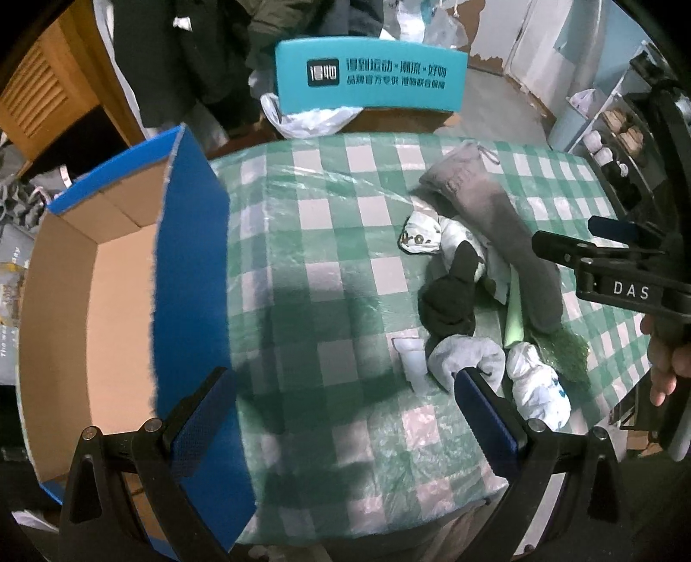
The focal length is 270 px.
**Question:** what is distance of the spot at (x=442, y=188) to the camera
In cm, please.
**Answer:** Around 21.3 cm.

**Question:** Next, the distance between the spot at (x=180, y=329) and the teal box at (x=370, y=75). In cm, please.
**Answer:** Around 39.7 cm.

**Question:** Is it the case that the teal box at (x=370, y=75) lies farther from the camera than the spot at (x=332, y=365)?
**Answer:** Yes.

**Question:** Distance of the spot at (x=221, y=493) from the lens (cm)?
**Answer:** Around 11.4 cm.

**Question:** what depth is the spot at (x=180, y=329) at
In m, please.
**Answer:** Around 0.127 m.

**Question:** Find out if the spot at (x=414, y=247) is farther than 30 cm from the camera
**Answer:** No.

